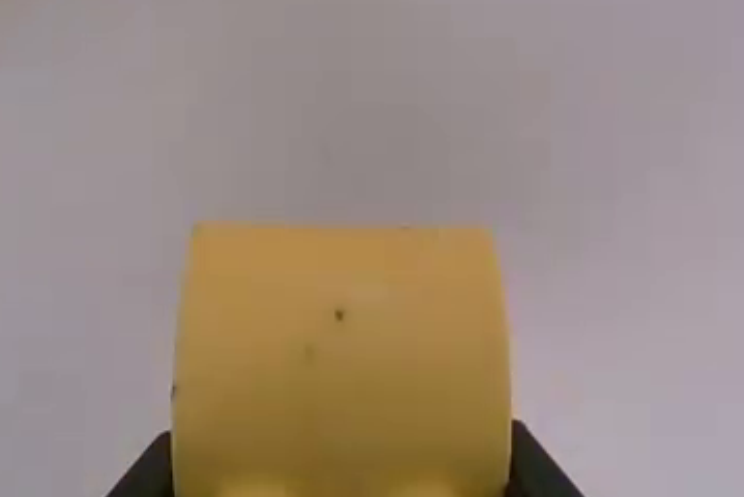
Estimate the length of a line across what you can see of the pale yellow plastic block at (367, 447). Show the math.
True span: about 3.2 cm
Edges: (173, 447), (508, 447)
Apparent span = 508 - 173 = 335 px
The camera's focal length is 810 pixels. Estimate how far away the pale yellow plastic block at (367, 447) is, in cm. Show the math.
Distance from the camera = focal length * true span / apparent span = 810 * 3.2 / 335 = 7.7 cm
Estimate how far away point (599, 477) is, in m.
0.192
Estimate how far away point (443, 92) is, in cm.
18.1
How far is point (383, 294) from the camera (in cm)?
8.3
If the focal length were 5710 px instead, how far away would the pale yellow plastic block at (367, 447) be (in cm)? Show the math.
Distance from the camera = focal length * true span / apparent span = 5710 * 3.2 / 335 = 54.5 cm
